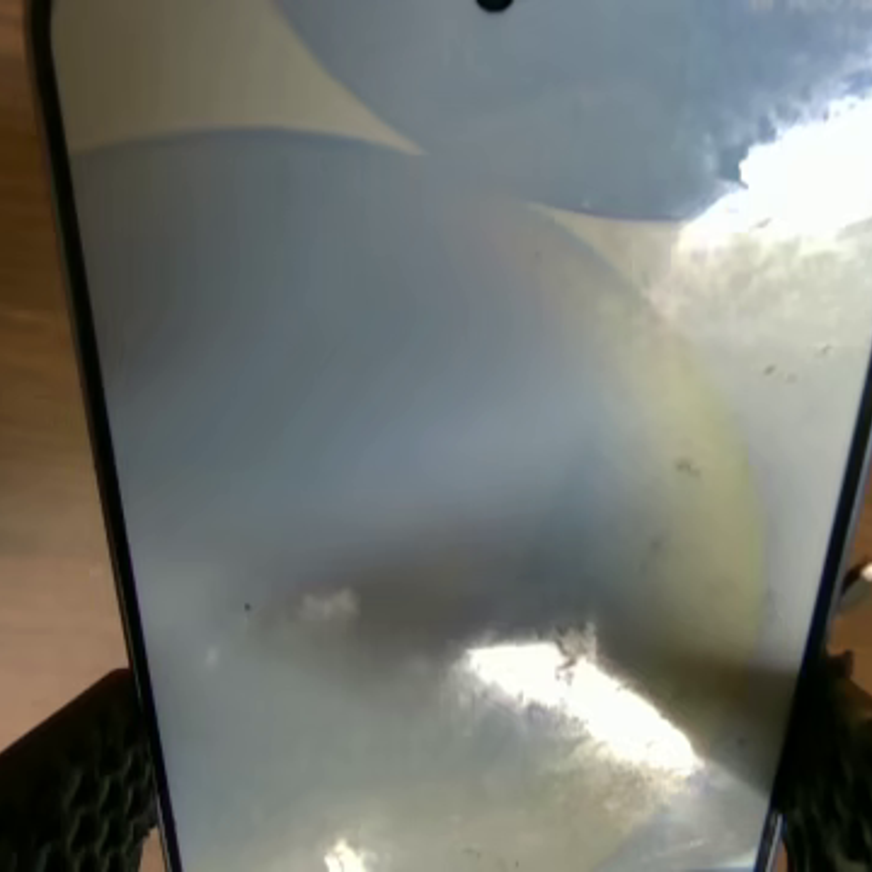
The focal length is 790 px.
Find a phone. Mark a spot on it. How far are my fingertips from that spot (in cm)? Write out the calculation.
Where the fingertips would meet: at (432, 716), depth ≈ 9.5 cm
Phone: at (490, 241), depth ≈ 7.2 cm
Ahead = object depth − fingertip depth = 7.2 − 9.5 = -2.3 cm
Right of the fingertips ≈ 0.5 cm
Down from the fingertips ≈ -5.2 cm
Distance = √(ahead² + right² + down²) = √((-2.3)² + 0.5² + (-5.2)²) = 5.7 cm
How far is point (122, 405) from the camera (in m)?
0.074
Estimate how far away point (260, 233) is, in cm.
7.2
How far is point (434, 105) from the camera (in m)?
0.067
